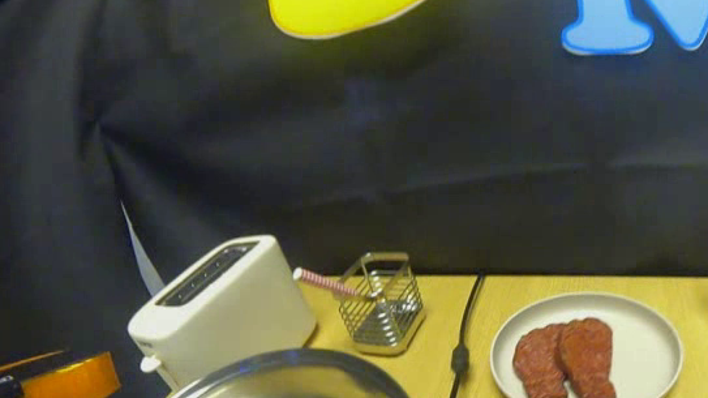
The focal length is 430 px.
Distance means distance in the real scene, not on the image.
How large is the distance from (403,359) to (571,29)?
0.505 metres

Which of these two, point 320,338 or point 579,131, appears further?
point 320,338

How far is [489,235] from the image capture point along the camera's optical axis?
56.7 cm

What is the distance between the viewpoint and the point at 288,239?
71.2 cm

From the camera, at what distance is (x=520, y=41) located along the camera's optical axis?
465 mm

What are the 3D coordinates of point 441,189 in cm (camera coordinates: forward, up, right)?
(57.4, 1.5, 12.0)

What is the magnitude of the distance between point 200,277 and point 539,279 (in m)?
0.465

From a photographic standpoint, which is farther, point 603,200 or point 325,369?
point 603,200

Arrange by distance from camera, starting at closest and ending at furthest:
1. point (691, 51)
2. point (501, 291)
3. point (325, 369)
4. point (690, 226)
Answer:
point (325, 369) < point (691, 51) < point (690, 226) < point (501, 291)

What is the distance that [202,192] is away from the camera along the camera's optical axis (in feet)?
2.384

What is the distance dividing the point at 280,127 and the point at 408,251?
299 mm

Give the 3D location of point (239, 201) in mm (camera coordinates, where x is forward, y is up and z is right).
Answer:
(714, 5, -201)

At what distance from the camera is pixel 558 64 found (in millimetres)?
452

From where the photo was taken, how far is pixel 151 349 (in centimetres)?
37.8

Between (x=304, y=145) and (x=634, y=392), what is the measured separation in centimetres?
57.1

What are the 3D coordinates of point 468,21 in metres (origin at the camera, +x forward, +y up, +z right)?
(0.486, 0.268, 0.120)

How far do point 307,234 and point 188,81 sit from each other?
387 mm

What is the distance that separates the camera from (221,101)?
0.663 m

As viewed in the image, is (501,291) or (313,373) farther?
(501,291)

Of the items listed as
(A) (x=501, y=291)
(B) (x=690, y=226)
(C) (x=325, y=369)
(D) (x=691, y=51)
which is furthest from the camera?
(A) (x=501, y=291)

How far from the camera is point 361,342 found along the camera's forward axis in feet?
1.588

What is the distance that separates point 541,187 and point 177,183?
1.987ft

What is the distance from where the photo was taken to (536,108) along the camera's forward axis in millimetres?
480
